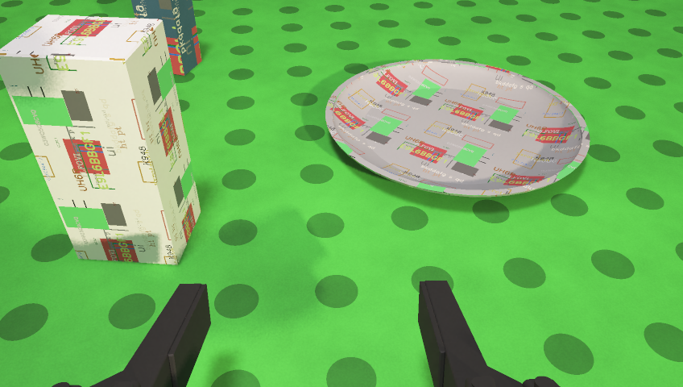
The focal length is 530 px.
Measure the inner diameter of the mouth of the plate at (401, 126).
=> 154 millimetres
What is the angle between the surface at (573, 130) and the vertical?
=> 52 degrees
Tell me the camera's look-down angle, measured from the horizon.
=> 39 degrees
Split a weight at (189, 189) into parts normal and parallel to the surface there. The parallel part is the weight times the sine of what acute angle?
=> 90 degrees
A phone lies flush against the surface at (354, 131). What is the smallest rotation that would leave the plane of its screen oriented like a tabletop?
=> 22 degrees
